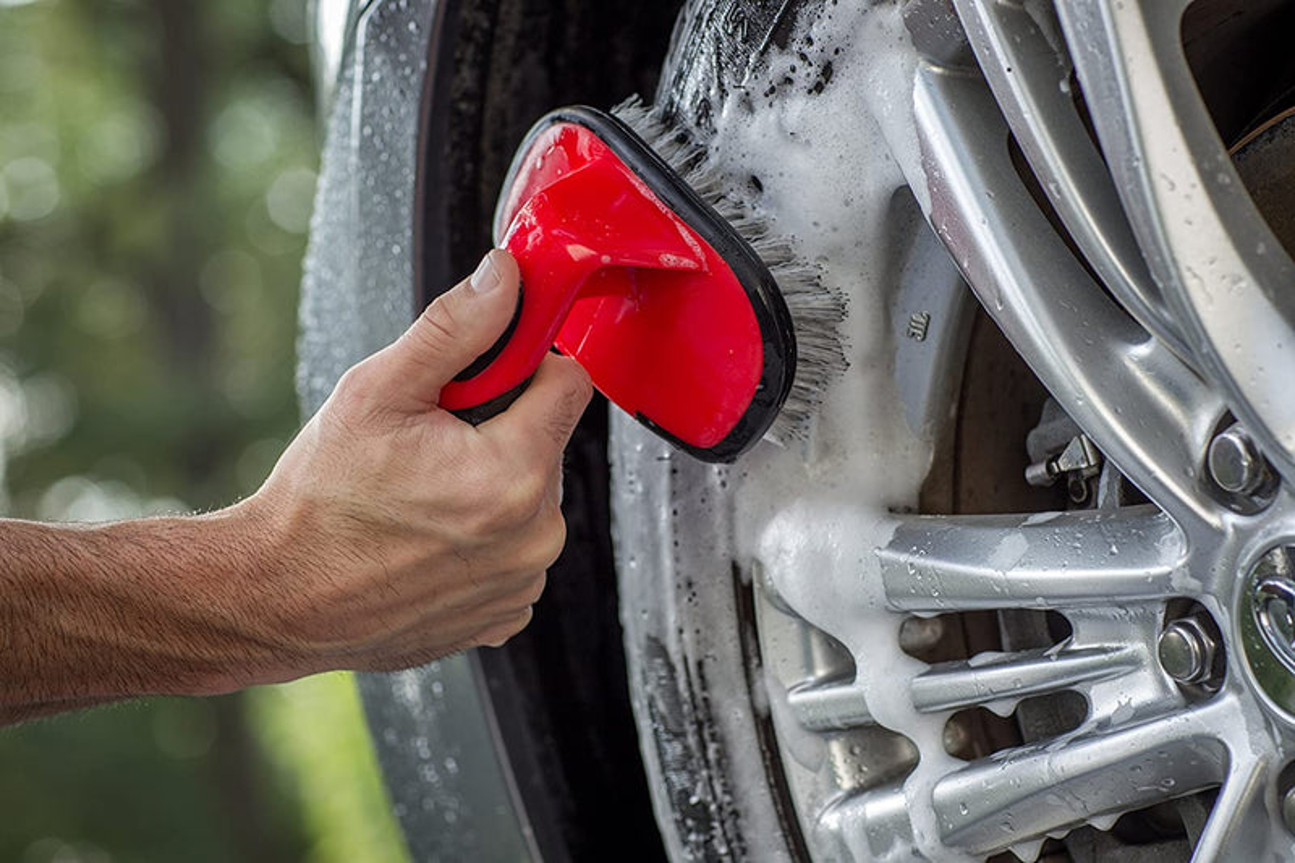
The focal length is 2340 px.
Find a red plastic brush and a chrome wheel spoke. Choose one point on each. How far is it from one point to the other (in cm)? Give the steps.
Red plastic brush: at (654, 289), depth ≈ 85.9 cm
Chrome wheel spoke: at (1061, 305), depth ≈ 75.3 cm
Offset across the image ≈ 13.1 cm
Depth offset = 85.9 - 75.3 = 10.6 cm
Straight-line distance = sqrt(offset across the image^2 + depth offset^2) = sqrt(13.1^2 + 10.6^2) = 16.9 cm
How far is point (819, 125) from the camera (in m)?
0.826
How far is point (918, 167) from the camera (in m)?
0.784
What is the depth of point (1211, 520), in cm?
71.3
